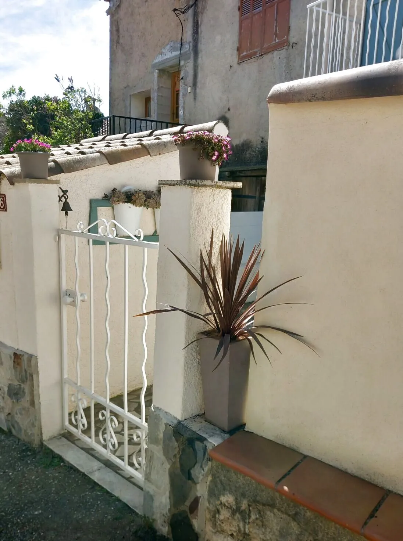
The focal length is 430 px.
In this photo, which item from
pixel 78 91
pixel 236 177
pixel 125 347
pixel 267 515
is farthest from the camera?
pixel 78 91

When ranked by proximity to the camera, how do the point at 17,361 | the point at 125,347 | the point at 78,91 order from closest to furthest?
the point at 125,347 < the point at 17,361 < the point at 78,91

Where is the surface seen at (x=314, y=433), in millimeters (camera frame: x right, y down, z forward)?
(533, 770, 2004)

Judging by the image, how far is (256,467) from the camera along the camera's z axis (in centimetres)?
195

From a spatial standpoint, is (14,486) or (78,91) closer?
(14,486)

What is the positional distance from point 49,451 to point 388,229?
3.04 meters

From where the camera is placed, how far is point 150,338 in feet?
14.8

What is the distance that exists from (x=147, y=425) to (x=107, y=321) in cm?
73

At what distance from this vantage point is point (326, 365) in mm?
1935

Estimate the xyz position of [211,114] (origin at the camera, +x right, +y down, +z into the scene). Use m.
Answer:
(0.24, -3.78, 10.27)

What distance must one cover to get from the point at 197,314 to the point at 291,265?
577 mm

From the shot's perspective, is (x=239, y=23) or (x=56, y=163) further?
(x=239, y=23)

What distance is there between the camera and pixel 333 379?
6.30ft

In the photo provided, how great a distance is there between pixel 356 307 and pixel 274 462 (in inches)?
32.4

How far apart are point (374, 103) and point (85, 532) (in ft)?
9.19

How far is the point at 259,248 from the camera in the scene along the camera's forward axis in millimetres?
2189

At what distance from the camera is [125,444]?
2.91 meters

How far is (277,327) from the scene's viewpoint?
210 cm

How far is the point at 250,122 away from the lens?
9.19m

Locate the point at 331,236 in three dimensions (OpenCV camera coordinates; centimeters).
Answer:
(57, -15, 188)

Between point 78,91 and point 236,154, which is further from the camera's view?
point 78,91

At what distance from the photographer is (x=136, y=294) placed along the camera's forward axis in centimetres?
437

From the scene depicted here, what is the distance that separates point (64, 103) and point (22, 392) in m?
12.0
